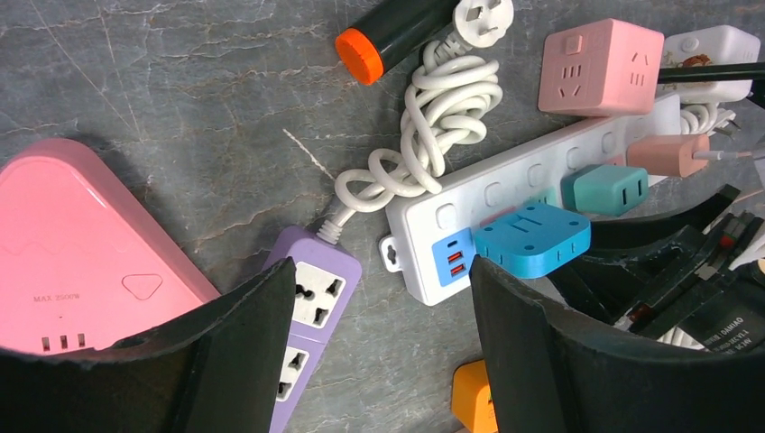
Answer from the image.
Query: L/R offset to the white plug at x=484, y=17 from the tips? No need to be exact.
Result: 0.06 m right
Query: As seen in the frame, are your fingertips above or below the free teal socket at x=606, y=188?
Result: below
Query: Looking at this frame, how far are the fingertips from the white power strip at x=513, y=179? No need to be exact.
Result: 0.17 m
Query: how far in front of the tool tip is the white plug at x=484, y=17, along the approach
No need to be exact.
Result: 0.15 m
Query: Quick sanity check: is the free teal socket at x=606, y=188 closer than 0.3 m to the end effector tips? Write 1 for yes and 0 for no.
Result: 1
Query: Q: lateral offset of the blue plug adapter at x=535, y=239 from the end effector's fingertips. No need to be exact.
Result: 0.09 m right
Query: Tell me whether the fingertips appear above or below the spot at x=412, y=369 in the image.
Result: above
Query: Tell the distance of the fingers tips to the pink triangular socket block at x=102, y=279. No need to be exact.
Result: 0.13 m
